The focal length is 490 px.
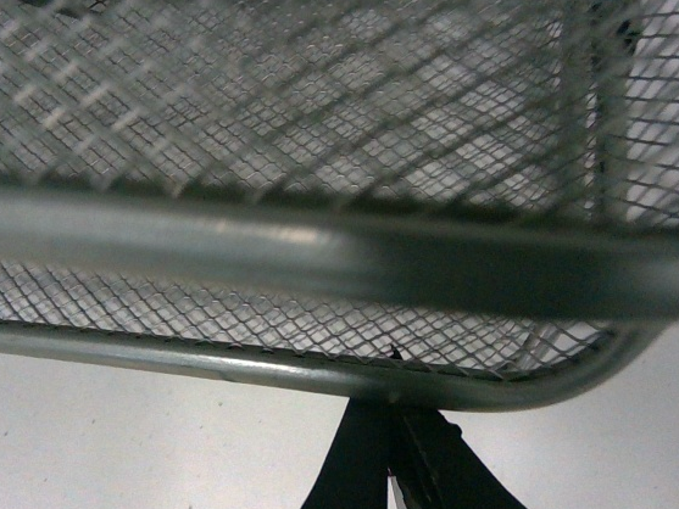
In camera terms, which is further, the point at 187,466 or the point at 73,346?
the point at 187,466

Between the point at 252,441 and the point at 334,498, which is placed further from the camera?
the point at 252,441

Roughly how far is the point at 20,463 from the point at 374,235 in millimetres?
199

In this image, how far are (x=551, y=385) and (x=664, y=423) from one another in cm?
10.6

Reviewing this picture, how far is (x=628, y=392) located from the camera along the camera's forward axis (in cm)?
16.7

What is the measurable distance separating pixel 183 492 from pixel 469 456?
0.483ft

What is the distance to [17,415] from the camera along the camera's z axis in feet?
0.636

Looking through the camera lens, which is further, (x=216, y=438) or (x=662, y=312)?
(x=216, y=438)

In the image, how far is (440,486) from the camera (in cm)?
6.5

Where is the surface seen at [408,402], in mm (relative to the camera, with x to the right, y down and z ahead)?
(12, 25, 82)

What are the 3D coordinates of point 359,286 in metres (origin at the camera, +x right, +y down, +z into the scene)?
(0.003, 0.005, 0.076)

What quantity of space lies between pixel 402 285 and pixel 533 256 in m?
0.020

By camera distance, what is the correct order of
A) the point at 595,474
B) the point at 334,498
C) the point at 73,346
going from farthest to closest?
the point at 595,474, the point at 73,346, the point at 334,498

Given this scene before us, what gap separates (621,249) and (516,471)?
121mm

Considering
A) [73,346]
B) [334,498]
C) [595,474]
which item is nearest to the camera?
[334,498]

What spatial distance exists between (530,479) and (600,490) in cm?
2.2

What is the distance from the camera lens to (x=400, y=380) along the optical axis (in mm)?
86

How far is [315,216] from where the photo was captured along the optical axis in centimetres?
7.7

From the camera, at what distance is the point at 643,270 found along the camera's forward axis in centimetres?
7.4

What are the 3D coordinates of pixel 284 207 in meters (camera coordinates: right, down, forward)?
(-0.009, -0.008, 0.078)

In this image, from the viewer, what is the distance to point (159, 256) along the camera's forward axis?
0.079 m

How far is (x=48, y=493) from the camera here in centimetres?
18.6

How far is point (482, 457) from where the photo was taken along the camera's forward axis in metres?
0.169
